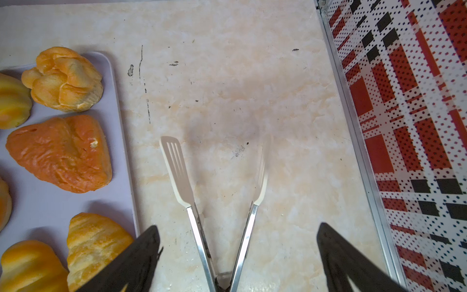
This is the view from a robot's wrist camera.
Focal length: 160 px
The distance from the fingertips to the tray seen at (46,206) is 30.6 cm.
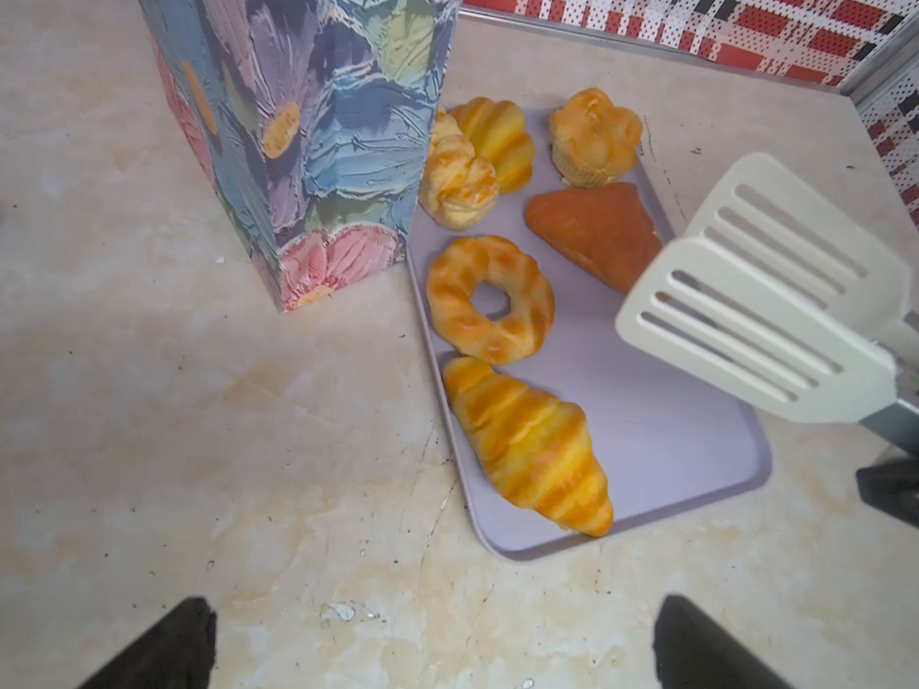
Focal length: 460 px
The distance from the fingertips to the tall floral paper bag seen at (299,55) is 20.1 cm.
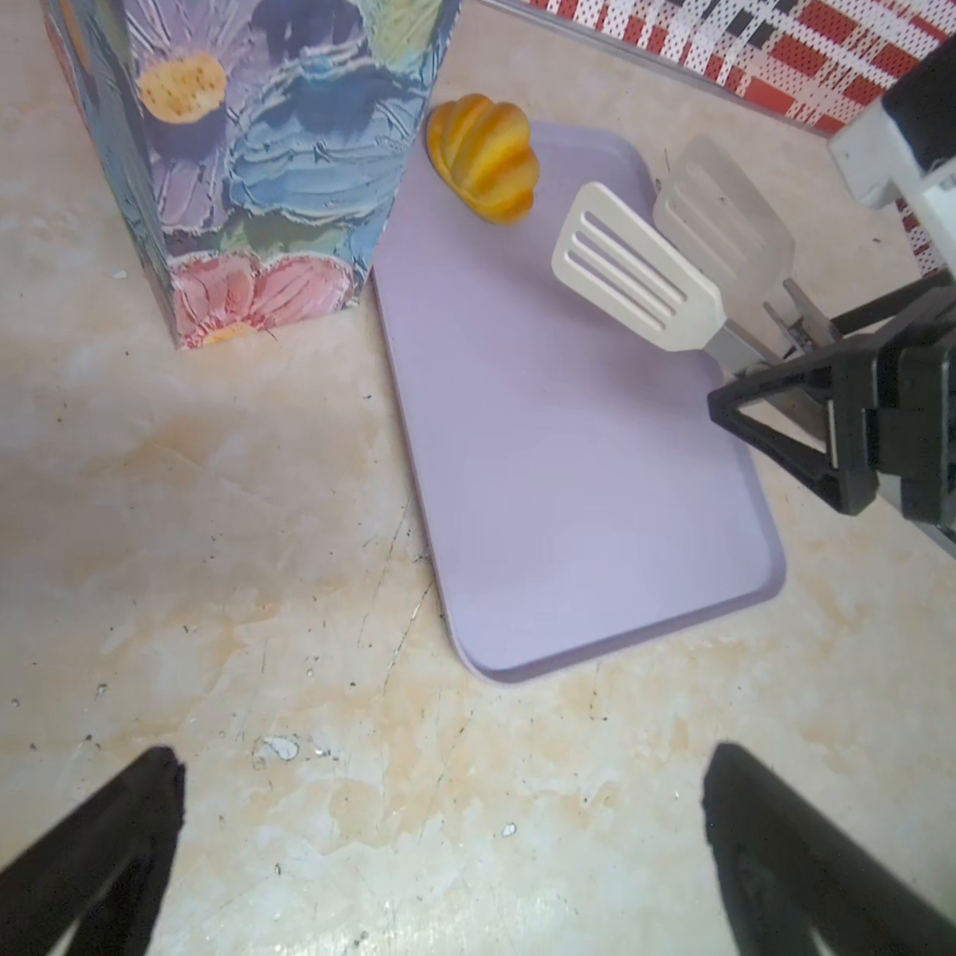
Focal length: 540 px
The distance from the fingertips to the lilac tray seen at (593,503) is 28.3 cm.
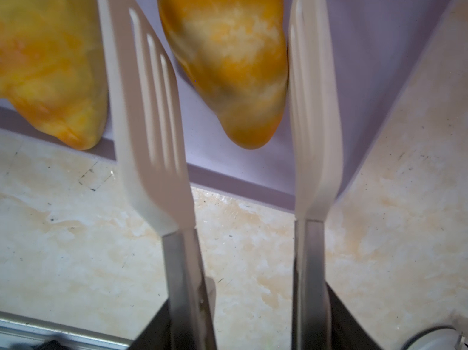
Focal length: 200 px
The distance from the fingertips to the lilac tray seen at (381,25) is 15.7 cm.
